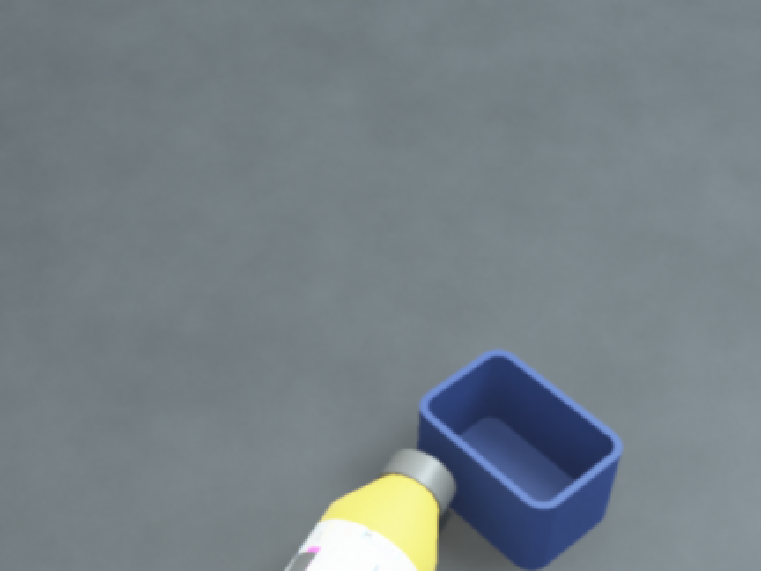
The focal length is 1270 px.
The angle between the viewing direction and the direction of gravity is 45 deg.
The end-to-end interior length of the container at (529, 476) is 2.7 inches.
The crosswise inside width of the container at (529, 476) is 1.8 inches.
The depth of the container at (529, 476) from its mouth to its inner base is 1.6 inches.
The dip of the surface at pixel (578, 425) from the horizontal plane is 89 deg.
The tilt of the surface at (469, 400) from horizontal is 90 deg.
